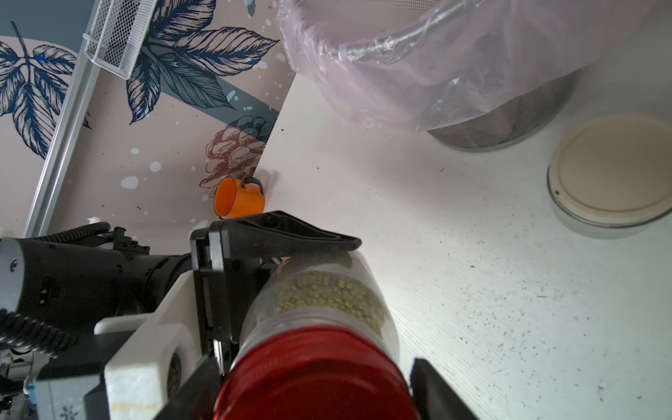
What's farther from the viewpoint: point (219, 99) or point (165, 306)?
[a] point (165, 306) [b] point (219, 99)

b

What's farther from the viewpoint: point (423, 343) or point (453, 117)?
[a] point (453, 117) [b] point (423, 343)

b

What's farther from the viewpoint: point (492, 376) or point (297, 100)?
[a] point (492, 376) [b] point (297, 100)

b

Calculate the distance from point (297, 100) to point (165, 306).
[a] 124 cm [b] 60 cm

b

